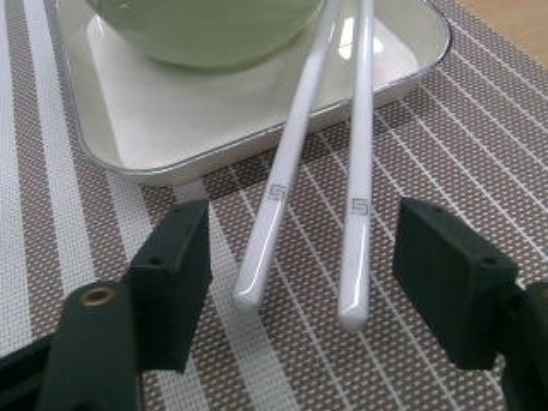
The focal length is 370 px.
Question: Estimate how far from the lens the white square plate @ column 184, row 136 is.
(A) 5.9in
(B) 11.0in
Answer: A

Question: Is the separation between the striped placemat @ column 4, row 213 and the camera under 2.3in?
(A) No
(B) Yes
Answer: A

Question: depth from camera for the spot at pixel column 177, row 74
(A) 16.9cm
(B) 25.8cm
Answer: A

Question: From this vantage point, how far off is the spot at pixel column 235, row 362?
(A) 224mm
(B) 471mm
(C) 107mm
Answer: C

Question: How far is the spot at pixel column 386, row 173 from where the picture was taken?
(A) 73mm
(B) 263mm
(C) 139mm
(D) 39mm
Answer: C

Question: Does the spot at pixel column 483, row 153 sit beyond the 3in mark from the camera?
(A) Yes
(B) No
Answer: A

